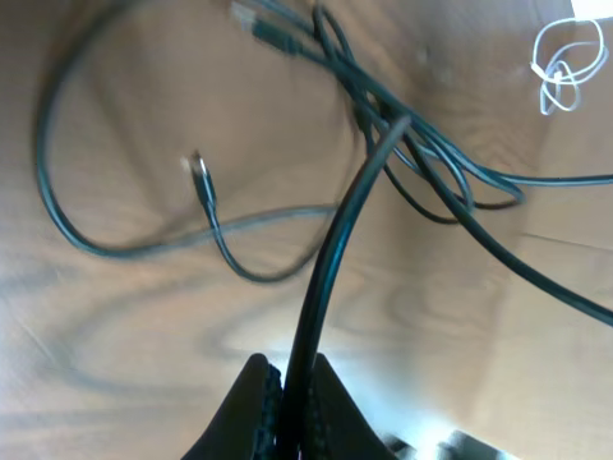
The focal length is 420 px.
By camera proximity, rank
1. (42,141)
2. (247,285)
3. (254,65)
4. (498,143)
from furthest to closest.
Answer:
(498,143) > (247,285) > (254,65) > (42,141)

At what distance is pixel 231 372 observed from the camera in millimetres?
285

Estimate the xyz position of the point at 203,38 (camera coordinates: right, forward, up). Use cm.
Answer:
(-5.5, 21.8, 10.2)

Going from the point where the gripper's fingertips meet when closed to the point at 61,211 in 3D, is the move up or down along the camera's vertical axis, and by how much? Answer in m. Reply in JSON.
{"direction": "up", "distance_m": 0.042}

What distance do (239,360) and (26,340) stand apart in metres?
0.141

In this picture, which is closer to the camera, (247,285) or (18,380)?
(18,380)

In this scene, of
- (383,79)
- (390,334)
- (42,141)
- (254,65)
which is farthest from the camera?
(390,334)

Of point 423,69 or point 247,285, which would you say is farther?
point 423,69

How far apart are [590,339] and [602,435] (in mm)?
159

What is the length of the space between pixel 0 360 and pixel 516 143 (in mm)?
717

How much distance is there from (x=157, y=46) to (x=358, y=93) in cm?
16.6

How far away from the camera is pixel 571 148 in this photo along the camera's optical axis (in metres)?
0.790

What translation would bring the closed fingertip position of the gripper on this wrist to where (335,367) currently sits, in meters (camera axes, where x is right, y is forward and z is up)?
(0.032, 0.295, -0.095)

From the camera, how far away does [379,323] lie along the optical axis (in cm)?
44.0

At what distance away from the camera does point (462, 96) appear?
0.484 m

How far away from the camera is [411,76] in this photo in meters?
0.388

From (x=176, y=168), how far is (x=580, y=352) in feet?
2.648

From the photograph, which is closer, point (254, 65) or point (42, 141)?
point (42, 141)

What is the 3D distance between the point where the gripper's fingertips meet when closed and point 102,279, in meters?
0.144

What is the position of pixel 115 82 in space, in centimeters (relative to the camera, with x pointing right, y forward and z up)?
(-8.9, 18.8, 6.9)

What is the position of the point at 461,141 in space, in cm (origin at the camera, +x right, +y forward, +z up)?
(18.5, 50.6, 10.6)

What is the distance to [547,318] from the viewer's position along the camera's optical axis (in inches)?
30.86

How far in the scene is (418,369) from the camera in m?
0.550

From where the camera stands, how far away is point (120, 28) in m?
0.185

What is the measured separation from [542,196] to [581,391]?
356 mm

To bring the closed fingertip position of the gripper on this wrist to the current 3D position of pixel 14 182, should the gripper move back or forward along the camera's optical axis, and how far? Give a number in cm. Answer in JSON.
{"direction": "forward", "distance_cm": 7.0}

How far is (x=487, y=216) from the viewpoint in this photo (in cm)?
66.7
